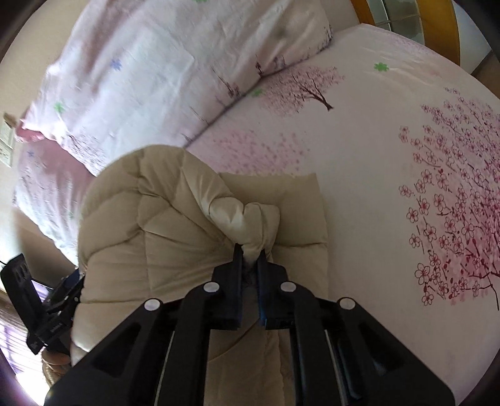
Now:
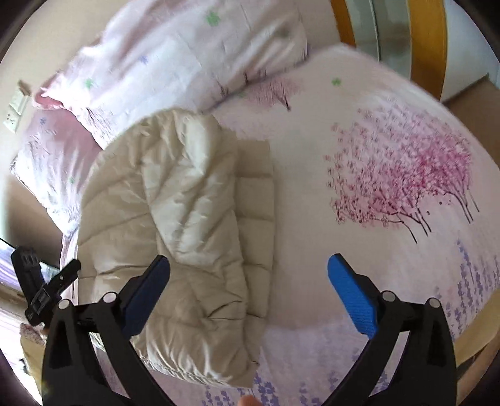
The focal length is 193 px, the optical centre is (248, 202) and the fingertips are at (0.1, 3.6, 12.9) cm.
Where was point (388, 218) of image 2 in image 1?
[479, 284]
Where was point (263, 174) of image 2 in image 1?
[315, 242]
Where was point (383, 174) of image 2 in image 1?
[476, 213]
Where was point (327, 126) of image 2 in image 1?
[391, 134]
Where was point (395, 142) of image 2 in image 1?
[478, 157]
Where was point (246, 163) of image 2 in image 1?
[290, 227]
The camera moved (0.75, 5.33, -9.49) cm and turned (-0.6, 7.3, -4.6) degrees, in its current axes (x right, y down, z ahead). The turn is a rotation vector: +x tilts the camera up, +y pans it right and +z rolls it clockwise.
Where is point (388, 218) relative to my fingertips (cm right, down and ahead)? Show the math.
Same point in image 1: (479, 284)
Lens distortion: too large to triangulate
Estimated depth ~ 15.9 cm
Right of the camera ~ 14.2 cm
Down from the camera ~ 1.6 cm
From the fingertips = (right, down, depth) - fingertips = (14.2, 1.6, 15.9) - (0.1, 3.6, 12.9) = (14.1, -2.0, 3.0) cm
If I closed now, would that point be between the fingertips? no
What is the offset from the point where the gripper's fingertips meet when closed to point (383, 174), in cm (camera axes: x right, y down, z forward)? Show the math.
Same point in image 1: (476, 213)
Lens distortion: too large to triangulate
Estimated depth ~ 18.0 cm
Right of the camera ~ 15.5 cm
Down from the camera ~ -3.2 cm
From the fingertips = (right, down, depth) - fingertips = (15.5, -3.2, 18.0) - (0.1, 3.6, 12.9) = (15.4, -6.8, 5.1) cm
If I closed now, would that point be between the fingertips? no
